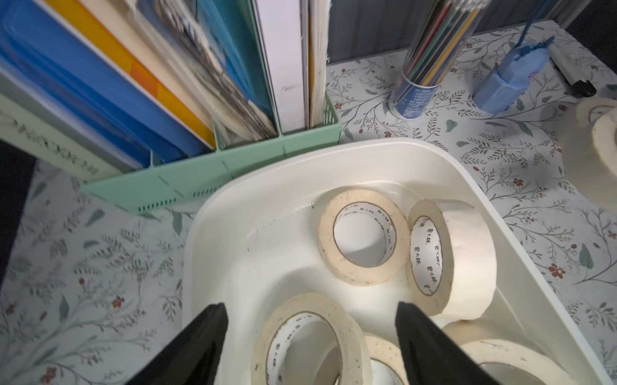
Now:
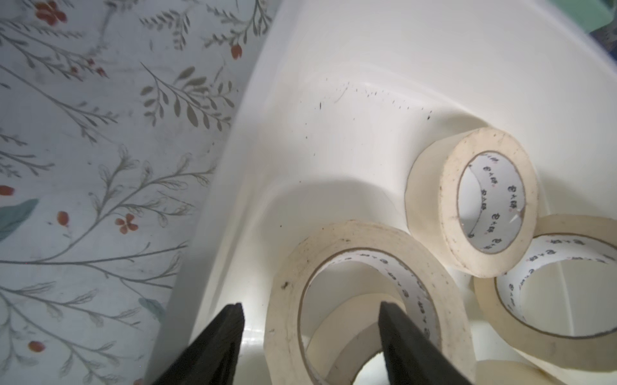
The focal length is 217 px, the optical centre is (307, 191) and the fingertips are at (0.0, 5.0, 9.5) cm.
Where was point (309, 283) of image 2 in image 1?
[269, 358]
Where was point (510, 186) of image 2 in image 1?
[377, 210]
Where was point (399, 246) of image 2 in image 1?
[307, 303]
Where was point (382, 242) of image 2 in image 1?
[298, 307]
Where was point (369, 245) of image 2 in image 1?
[292, 313]
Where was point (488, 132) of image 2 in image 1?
[336, 198]
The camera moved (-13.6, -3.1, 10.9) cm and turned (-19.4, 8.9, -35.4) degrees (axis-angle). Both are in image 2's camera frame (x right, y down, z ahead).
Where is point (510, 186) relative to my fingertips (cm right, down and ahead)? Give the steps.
In image 1: (377, 210)
Lens distortion: small
With the camera's turn undone = (377, 210) rotated by (19.4, -8.9, 35.4) degrees = (342, 167)
Shift in x = 342 - 510 = -168 px
Pixels from centre = 342 - 307 = 35 px
Depth = (focal length * move right - pixels from centre * move ahead) / shift = (217 * (-13.6) - 35 * 10.9) / (-168) = (-2951.2 - 381.5) / (-168) = -3332.7 / (-168) = 19.8 cm
Right of the camera = (x - centre x) * depth / focal length = (510 - 307) * 19.8 / 217 = 18.5 cm
Down from the camera = (y - centre y) * depth / focal length = (186 - 191) * 19.8 / 217 = -0.5 cm
From the fingertips = (right, down, depth) - fingertips = (18.5, -0.5, 19.8) - (0.0, 5.0, 9.5) = (18.5, -5.5, 10.3) cm
If I closed now, would that point be between the fingertips? no
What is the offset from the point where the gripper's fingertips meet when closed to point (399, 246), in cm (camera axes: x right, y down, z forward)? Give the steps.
In image 1: (307, 303)
Lens distortion: small
With the camera's turn undone = (307, 303) rotated by (19.4, -8.9, 35.4) degrees = (237, 199)
Shift in x = 237 - 399 = -162 px
Pixels from centre = 237 - 307 = -70 px
Depth = (focal length * move right - pixels from centre * move ahead) / shift = (217 * (-13.6) - (-70) * 10.9) / (-162) = (-2951.2 - (-763)) / (-162) = -2188.2 / (-162) = 13.5 cm
Right of the camera ≈ 5.7 cm
Down from the camera ≈ 3.2 cm
From the fingertips = (right, down, depth) - fingertips = (5.7, 3.2, 13.5) - (0.0, 5.0, 9.5) = (5.7, -1.8, 4.0) cm
If I closed now, would that point be between the fingertips? no
